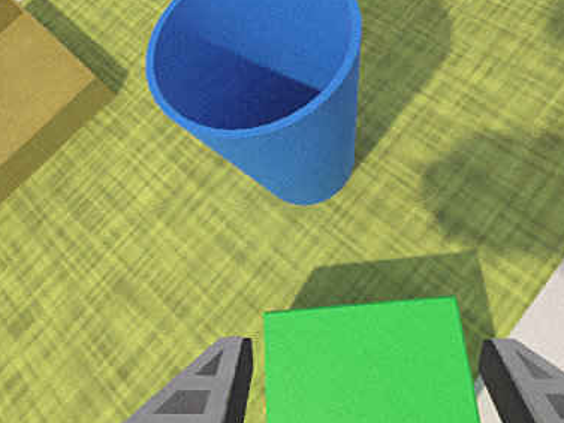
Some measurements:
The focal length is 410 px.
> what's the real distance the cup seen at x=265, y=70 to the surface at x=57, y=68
7.5 inches.
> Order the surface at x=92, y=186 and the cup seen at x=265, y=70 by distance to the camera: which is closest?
The cup seen at x=265, y=70.
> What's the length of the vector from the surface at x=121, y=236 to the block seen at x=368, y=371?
6.5 inches.
